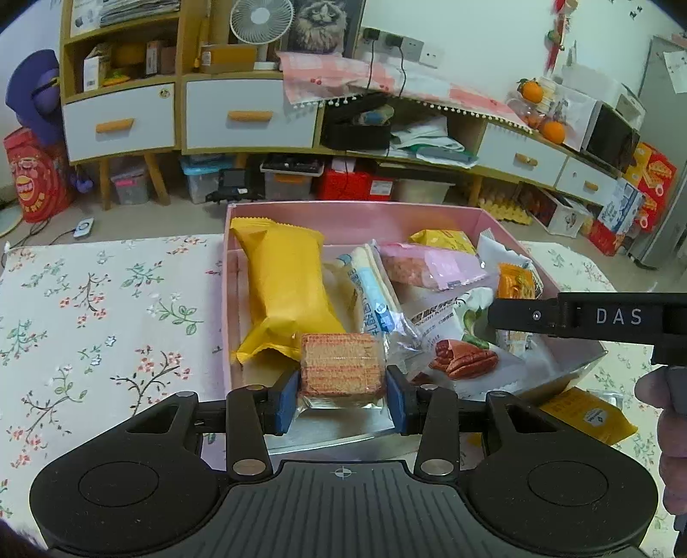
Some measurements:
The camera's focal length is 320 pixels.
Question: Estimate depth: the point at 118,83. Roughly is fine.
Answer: 57 centimeters.

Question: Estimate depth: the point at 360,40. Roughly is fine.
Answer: 81 centimeters.

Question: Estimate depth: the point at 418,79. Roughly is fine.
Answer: 78 centimeters.

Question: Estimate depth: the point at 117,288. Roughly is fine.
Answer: 21 centimeters.

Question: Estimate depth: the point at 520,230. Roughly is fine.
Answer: 116 centimeters.

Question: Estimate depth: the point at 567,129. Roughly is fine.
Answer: 96 centimeters.

